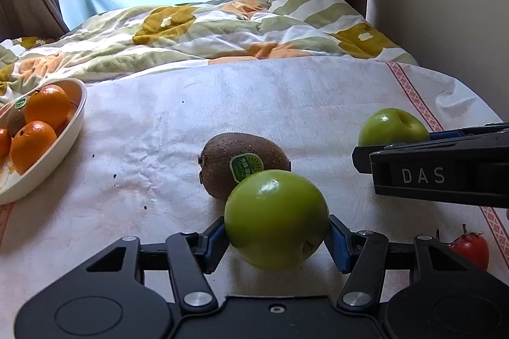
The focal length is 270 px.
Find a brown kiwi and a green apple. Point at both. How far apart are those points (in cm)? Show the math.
Brown kiwi: at (241, 163), depth: about 16.9 cm
Green apple: at (275, 219), depth: about 11.5 cm
Offset in the image plane: about 3.2 cm
Depth offset = 16.9 - 11.5 = 5.4 cm
Distance = sqrt(offset in the image plane^2 + depth offset^2) = sqrt(3.2^2 + 5.4^2) = 6.3 cm
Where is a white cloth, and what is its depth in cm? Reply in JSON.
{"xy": [245, 98], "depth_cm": 27.9}
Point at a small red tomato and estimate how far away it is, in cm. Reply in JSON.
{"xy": [471, 248], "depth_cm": 14.2}
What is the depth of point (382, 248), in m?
0.090
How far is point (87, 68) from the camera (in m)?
0.668
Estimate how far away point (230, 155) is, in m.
0.169
